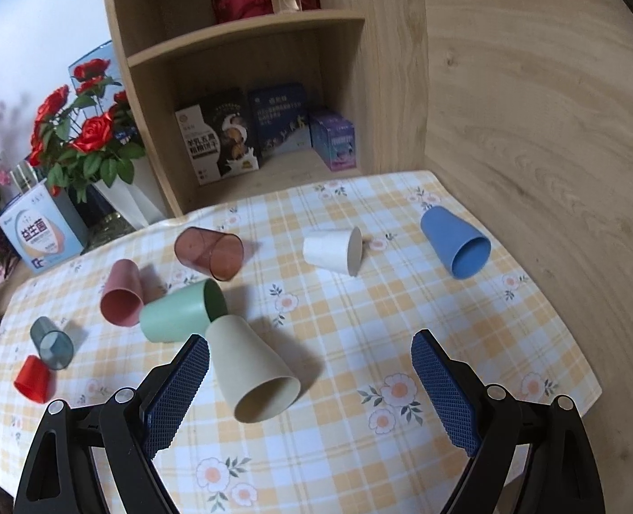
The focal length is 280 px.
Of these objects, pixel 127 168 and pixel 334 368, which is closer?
pixel 334 368

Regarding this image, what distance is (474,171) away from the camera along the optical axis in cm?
42.7

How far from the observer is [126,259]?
1.280 feet

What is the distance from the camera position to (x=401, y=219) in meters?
0.466

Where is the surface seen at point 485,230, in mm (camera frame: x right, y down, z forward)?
(303, -50, 430)

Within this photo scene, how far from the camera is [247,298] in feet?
1.220

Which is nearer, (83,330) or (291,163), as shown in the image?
(83,330)

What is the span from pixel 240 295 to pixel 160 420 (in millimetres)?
317

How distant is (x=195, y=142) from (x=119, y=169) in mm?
301

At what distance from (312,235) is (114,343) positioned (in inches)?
13.60

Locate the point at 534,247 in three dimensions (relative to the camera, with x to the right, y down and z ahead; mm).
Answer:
(334, -18, 327)

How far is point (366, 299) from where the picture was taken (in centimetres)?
35.2

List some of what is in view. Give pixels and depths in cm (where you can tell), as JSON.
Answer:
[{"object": "cream cup", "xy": [255, 373], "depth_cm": 22.0}, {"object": "green cup", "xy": [183, 311], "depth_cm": 28.5}, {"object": "wooden wall", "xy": [558, 147]}]

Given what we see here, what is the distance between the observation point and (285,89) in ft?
2.147

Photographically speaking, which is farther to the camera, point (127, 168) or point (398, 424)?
point (127, 168)

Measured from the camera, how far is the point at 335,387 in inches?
10.65

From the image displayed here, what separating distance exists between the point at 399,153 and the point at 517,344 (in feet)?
1.463

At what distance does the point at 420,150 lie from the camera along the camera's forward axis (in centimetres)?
56.0
